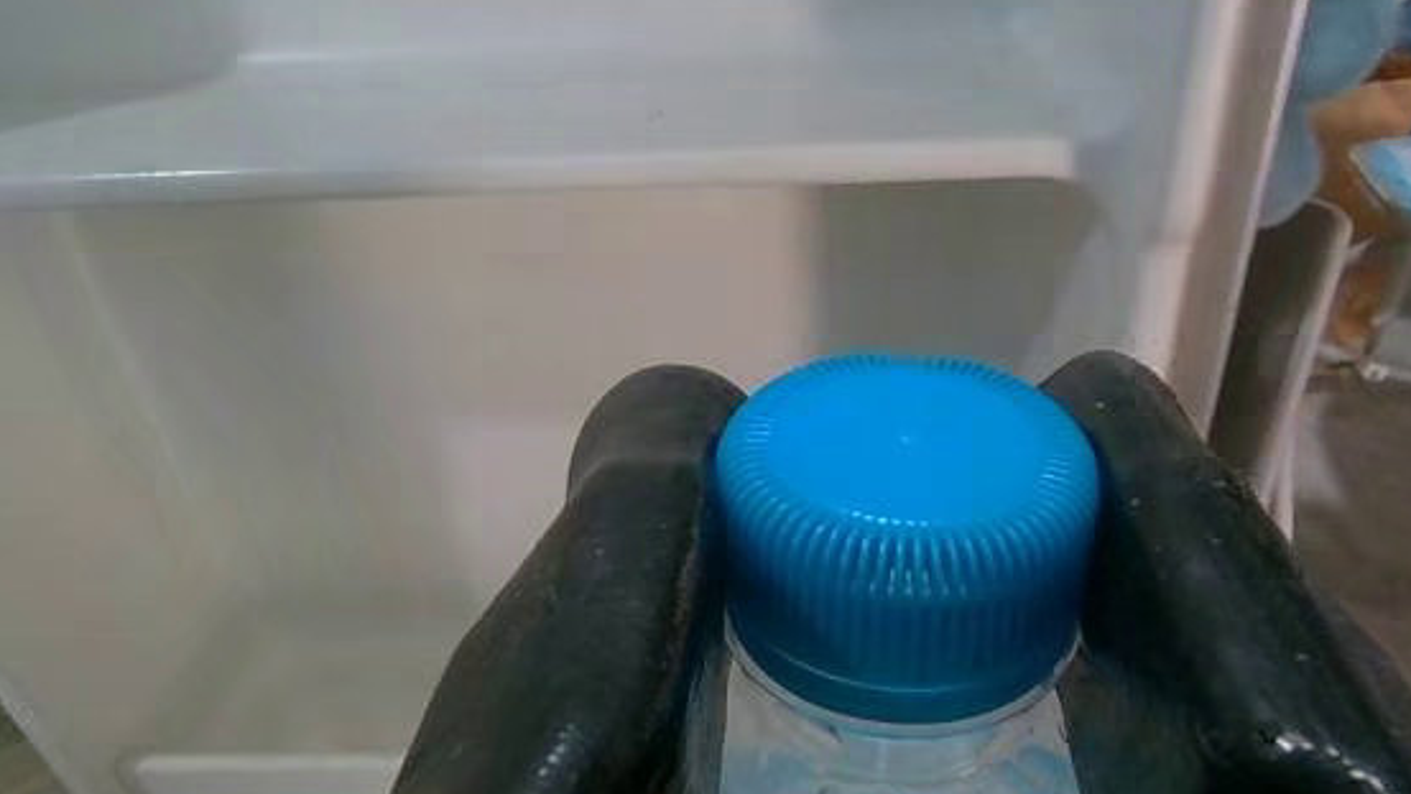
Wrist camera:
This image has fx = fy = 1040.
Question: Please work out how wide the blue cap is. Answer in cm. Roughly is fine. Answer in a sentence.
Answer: Width-wise, the blue cap comes in at 3 cm.

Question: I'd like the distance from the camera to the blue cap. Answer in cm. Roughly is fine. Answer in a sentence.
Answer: The estimated depth of the blue cap from the camera is 7 cm.

